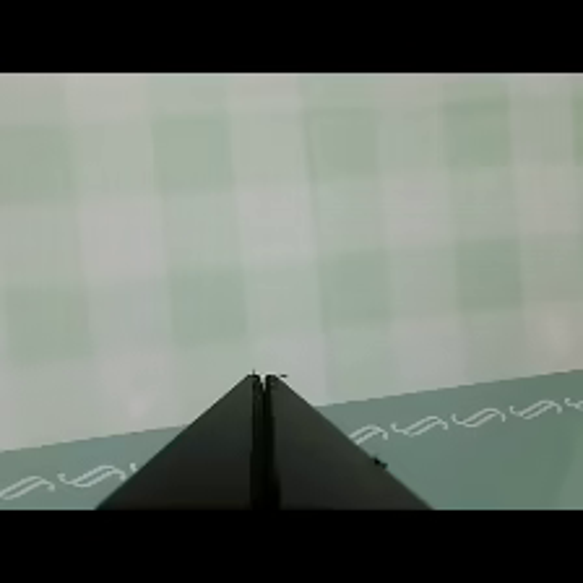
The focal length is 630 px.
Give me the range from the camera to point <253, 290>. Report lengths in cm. Its depth is about 32.5 cm.
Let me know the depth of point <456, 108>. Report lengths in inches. 13.5 in, roughly.
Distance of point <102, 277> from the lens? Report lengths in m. Roughly 0.311 m.
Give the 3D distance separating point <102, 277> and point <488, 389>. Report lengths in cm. I'd say 21.7 cm.
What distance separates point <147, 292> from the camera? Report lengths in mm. It's roughly 315 mm from the lens.
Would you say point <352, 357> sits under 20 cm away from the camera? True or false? false
